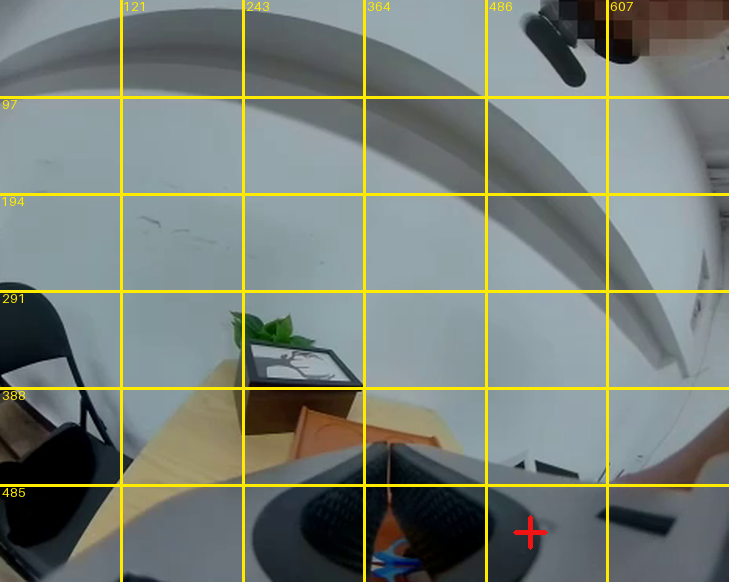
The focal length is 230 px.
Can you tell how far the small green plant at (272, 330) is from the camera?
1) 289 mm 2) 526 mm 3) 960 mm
2
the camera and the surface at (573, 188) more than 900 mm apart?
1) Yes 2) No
2
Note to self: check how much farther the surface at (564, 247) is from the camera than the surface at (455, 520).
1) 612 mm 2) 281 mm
1
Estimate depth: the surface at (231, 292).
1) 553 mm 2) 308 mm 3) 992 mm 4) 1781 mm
1
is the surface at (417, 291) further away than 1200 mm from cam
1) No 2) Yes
1
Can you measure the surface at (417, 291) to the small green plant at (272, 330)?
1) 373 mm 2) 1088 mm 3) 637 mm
1
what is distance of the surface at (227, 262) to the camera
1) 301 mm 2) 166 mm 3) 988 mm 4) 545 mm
4
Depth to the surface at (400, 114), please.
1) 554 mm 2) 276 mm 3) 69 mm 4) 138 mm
1
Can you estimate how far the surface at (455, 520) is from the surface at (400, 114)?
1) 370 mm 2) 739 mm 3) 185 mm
2
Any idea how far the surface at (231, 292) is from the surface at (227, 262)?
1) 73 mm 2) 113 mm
1
